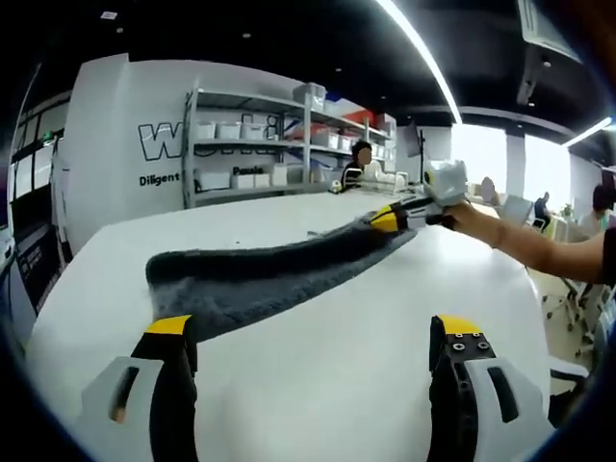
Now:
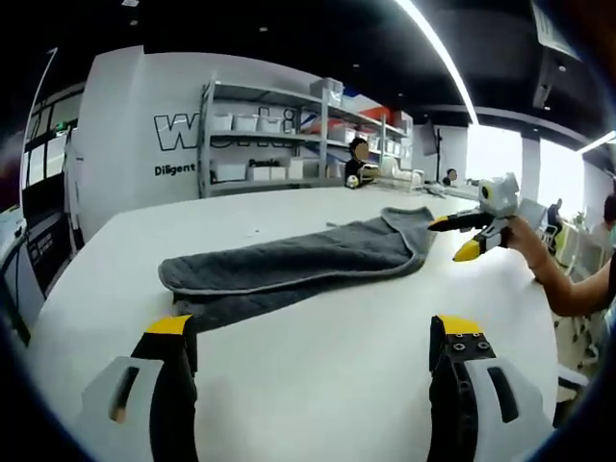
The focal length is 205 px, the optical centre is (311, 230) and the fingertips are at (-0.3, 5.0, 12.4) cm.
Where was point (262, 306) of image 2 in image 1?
[256, 313]
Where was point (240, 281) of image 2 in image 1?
[232, 287]
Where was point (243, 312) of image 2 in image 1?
[238, 319]
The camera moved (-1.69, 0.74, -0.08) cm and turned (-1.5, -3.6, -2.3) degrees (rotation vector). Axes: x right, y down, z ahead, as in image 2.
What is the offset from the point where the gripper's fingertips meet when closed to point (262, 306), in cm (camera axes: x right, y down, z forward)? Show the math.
Match in image 1: (256, 313)
Lens distortion: too large to triangulate
Depth ≈ 19.8 cm
Right of the camera ≈ -5.1 cm
Down from the camera ≈ 7.8 cm
Offset = (right, down, depth) − fingertips = (-5.1, 7.8, 19.8) − (-0.3, 5.0, 12.4) = (-4.8, 2.8, 7.4) cm
Is that point where the fingertips would close? no
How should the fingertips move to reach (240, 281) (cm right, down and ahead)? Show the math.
Match in image 1: (232, 287)
Lens distortion: too large to triangulate
Depth ≈ 21.9 cm
Right of the camera ≈ -8.2 cm
Down from the camera ≈ 5.8 cm
Offset = (right, down, depth) − fingertips = (-8.2, 5.8, 21.9) − (-0.3, 5.0, 12.4) = (-7.9, 0.8, 9.5) cm
Is that point where the fingertips would close? no
